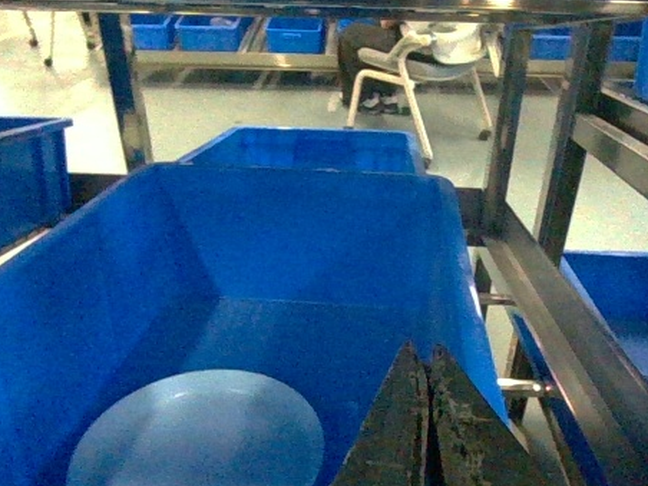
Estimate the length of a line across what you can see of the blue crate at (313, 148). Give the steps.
Real size ≈ 33.4 cm
Edge pixels: (207, 144), (419, 153)
Apparent size = √((419 − 207)² + (153 − 144)²) = 212 px
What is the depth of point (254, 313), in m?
0.655
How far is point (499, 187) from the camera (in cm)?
103.2
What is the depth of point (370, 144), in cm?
107.6
